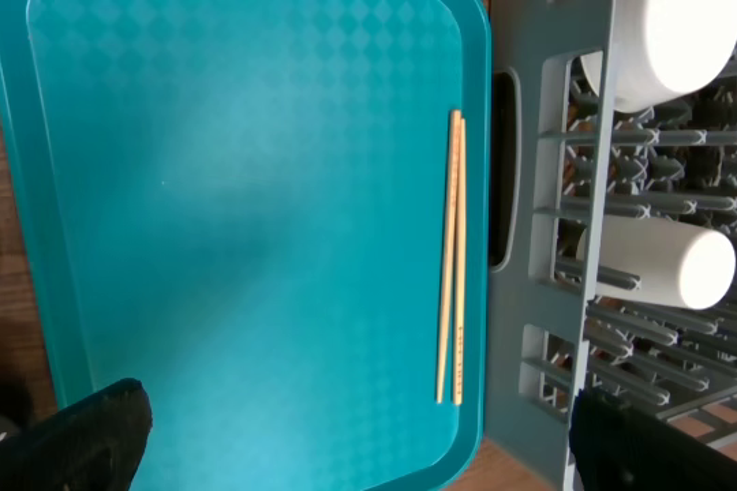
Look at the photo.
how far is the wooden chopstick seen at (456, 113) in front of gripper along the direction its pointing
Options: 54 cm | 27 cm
27 cm
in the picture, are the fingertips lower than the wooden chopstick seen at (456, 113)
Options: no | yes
yes
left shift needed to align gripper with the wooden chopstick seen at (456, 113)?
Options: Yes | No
No
